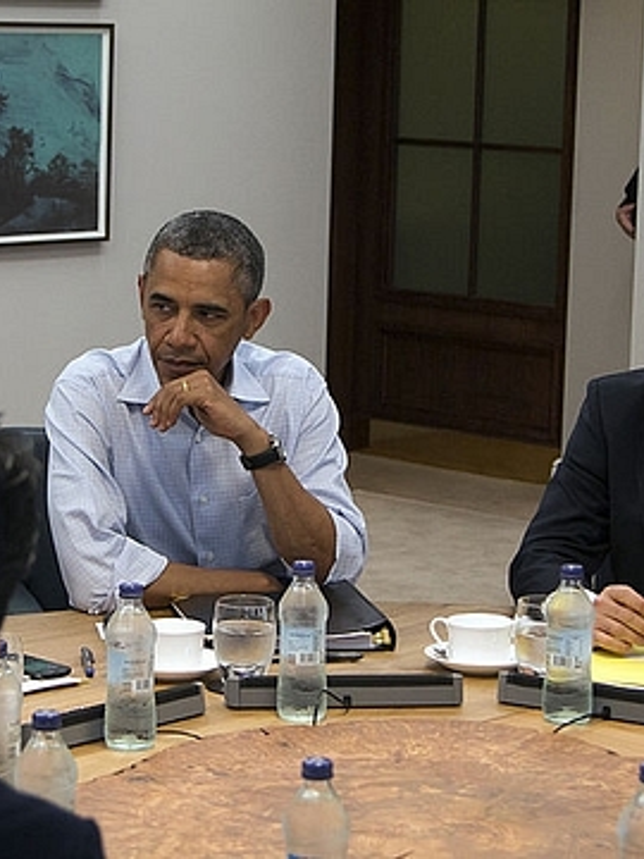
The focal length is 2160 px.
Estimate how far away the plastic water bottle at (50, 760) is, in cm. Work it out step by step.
Edges: (57, 711), (42, 799)
True size: about 10.6 cm
Size in the image = sqrt((57 - 42)^2 + (799 - 711)^2) = 89 px
Depth = focal length * true size / size in the image = 2160 * 10.6 / 89 = 257.3 cm
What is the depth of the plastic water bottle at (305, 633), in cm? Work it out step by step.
Edges: (303, 560), (301, 725)
True size: about 23.3 cm
Size in the image = sqrt((303 - 301)^2 + (725 - 560)^2) = 165 px
Depth = focal length * true size / size in the image = 2160 * 23.3 / 165 = 305.0 cm
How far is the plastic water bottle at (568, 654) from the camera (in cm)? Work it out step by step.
Edges: (568, 563), (566, 725)
True size: about 22.6 cm
Size in the image = sqrt((568 - 566)^2 + (725 - 563)^2) = 162 px
Depth = focal length * true size / size in the image = 2160 * 22.6 / 162 = 301.3 cm
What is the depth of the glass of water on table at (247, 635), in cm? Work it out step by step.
Edges: (243, 594), (243, 675)
True size: about 12.1 cm
Size in the image = 675 - 594 = 81 px
Depth = focal length * true size / size in the image = 2160 * 12.1 / 81 = 322.7 cm
